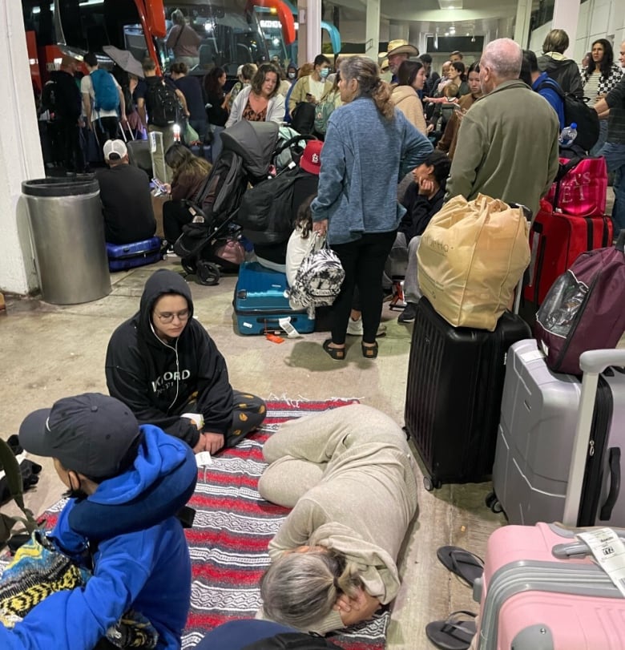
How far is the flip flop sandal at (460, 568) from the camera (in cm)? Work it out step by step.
Opposite edges: (439, 547), (480, 578)
Actual span ≈ 18.5 cm
Apparent span = √((480 - 439)² + (578 - 547)²) = 51 px
Focal length ≈ 620 px
Depth = focal length × actual span / apparent span = 620 × 18.5 / 51 = 224.9 cm
